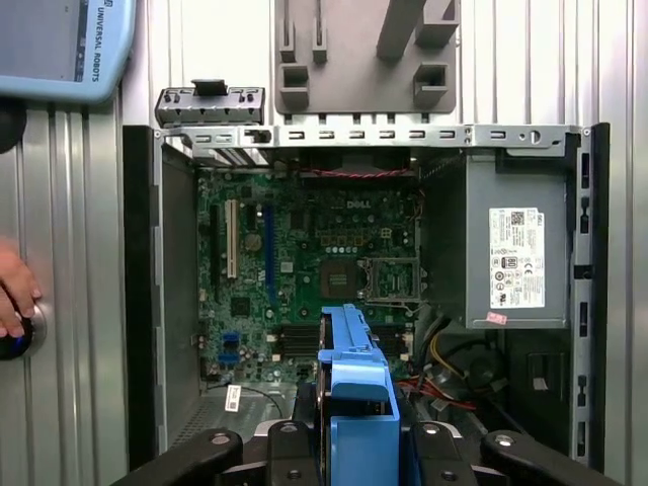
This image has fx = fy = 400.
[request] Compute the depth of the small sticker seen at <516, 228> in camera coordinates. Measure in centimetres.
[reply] ~30.8 centimetres
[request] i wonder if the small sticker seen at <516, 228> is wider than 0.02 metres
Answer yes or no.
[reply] yes
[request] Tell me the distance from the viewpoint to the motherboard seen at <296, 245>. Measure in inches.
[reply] ~17.7 inches
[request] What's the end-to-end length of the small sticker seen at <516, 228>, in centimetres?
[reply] ~7.7 centimetres
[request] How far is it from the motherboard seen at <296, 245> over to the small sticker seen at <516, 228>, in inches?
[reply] ~9.0 inches
